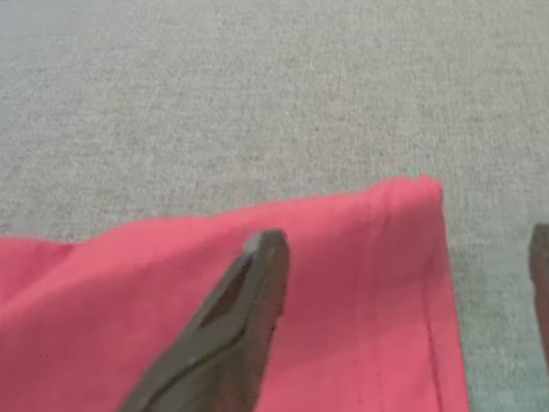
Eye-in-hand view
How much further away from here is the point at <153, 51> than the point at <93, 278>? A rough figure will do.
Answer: 4 inches
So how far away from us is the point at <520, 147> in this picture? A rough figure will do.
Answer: 7 inches
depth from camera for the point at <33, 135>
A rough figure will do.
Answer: 9 inches
